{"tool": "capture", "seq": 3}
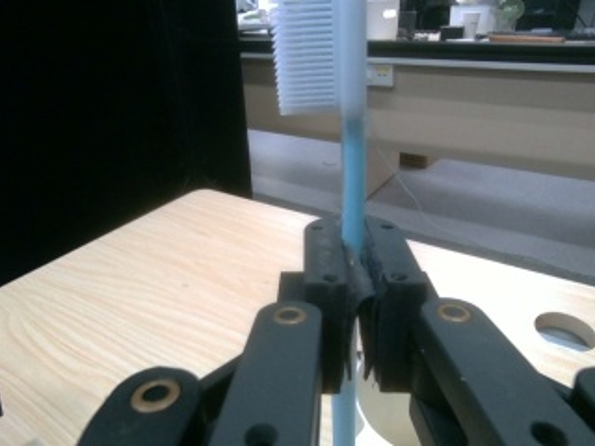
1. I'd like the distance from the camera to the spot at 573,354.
32.8 cm.
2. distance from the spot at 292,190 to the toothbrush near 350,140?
193.6 cm.
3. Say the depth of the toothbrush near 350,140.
8.8 cm.
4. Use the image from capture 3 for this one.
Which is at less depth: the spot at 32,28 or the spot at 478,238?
The spot at 32,28.
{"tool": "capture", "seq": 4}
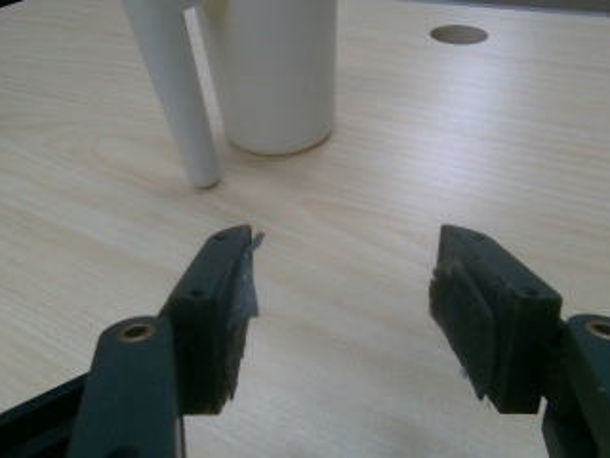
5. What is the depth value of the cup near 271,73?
20.4 cm.
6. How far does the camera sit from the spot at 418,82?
30.1 cm.
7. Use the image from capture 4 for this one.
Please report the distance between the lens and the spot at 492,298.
7.6 cm.
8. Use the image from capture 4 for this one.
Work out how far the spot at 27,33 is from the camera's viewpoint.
43.4 cm.
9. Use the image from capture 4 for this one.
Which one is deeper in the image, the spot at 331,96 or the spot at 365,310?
The spot at 331,96.
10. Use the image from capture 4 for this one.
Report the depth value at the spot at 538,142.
23.8 cm.
